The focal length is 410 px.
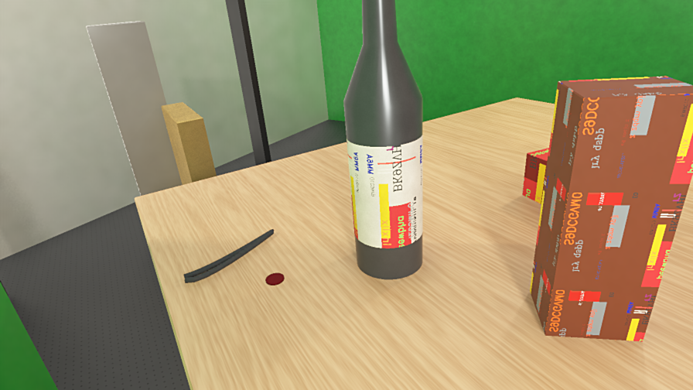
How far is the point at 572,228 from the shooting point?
31.0 cm

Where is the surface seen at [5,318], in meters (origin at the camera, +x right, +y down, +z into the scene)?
(-0.519, 0.188, 0.629)

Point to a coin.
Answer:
(274, 278)

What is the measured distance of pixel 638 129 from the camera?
272mm

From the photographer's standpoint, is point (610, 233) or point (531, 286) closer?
point (610, 233)

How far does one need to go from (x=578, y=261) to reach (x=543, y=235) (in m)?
0.045

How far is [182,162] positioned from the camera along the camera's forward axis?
1.762 metres

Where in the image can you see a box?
[611, 203]

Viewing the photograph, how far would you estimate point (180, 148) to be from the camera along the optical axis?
167.0cm

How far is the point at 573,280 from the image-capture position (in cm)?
32.8

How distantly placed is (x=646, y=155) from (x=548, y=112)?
75.7 cm

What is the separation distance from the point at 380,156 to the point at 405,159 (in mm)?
24

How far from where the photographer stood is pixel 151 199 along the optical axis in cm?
69.3

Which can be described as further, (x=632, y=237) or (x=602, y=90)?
(x=632, y=237)

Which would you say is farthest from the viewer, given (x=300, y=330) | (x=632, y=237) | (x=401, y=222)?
(x=401, y=222)

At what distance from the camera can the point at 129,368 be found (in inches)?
63.19

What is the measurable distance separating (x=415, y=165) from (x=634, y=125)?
179mm

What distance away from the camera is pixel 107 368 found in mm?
1614

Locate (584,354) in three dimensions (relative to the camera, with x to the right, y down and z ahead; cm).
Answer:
(19.3, 13.0, 33.6)
